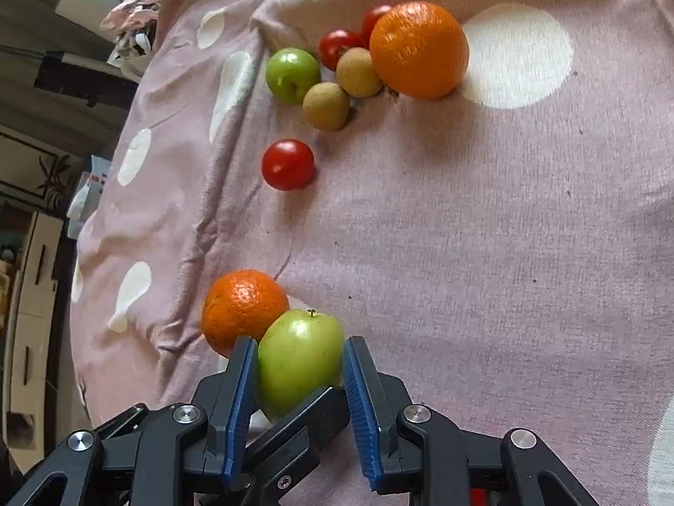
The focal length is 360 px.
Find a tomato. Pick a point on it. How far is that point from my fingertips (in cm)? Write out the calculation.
Where the fingertips would meet: at (303, 354), depth: about 12.9 cm
Tomato: at (287, 168), depth: about 18.0 cm
Forward = object depth - fingertip depth = 18.0 - 12.9 = 5.1 cm
Right of the fingertips: about -0.8 cm
Down from the fingertips: about -8.0 cm
Distance = sqrt(forward^2 + right^2 + down^2) = sqrt(5.1^2 + (-0.8)^2 + (-8.0)^2) = 9.5 cm
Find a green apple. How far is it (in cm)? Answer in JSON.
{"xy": [293, 70], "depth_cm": 18.8}
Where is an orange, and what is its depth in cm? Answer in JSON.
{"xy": [419, 49], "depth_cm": 12.5}
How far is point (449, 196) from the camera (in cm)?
13.6
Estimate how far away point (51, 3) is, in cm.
82.0
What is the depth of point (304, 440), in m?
0.097
